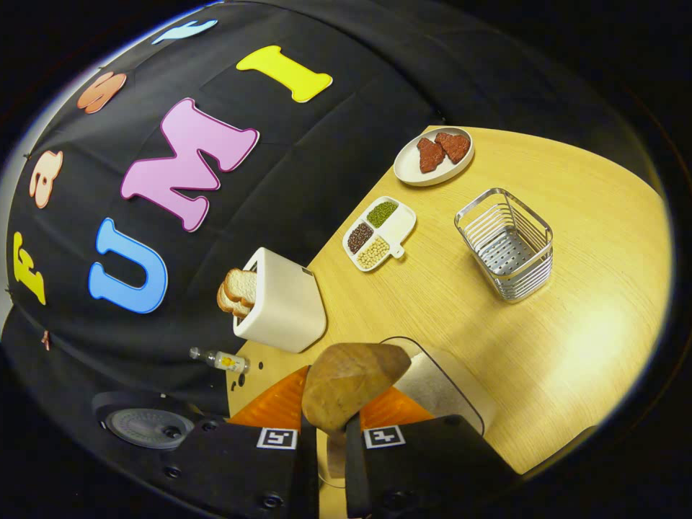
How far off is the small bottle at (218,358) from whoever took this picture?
0.552 meters.
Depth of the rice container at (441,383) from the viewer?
0.223 meters.
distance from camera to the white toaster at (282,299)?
0.399 meters.
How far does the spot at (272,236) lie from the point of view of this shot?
0.663 meters.
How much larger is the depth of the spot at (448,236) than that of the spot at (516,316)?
0.138 meters.
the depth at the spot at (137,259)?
0.494 meters.
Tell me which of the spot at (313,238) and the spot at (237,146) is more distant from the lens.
The spot at (313,238).
